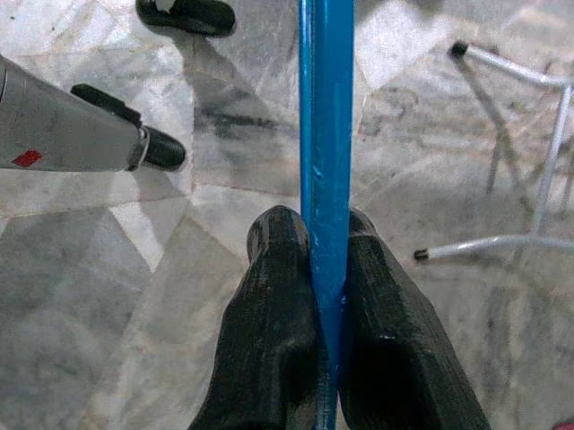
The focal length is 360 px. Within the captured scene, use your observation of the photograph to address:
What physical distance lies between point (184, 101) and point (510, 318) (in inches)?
37.56

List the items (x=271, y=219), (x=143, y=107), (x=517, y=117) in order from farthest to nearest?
1. (x=517, y=117)
2. (x=143, y=107)
3. (x=271, y=219)

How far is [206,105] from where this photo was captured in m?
0.764

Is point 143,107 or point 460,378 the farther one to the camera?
point 143,107

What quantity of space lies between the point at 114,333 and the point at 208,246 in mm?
281

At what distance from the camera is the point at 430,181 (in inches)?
33.93

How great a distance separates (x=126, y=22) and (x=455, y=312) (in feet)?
3.251

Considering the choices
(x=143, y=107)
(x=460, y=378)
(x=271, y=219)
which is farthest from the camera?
(x=143, y=107)

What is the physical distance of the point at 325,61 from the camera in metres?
0.063

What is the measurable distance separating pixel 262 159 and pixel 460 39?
53.2 centimetres

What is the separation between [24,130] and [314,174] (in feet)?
0.888

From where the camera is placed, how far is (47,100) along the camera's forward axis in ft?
0.876

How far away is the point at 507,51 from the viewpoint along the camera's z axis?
2.809ft

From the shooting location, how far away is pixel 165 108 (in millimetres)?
752

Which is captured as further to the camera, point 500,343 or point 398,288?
point 500,343

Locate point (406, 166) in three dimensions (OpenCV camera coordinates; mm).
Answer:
(280, -105, 848)

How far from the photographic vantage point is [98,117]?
0.337 meters

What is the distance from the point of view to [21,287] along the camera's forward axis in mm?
759

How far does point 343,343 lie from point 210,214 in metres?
0.748

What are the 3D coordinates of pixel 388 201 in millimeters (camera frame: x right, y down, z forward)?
(239, -23, 851)

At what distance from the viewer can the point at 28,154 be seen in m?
0.268

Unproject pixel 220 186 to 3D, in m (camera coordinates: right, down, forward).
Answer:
(-0.143, -0.052, 0.788)

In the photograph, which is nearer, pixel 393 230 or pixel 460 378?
pixel 460 378
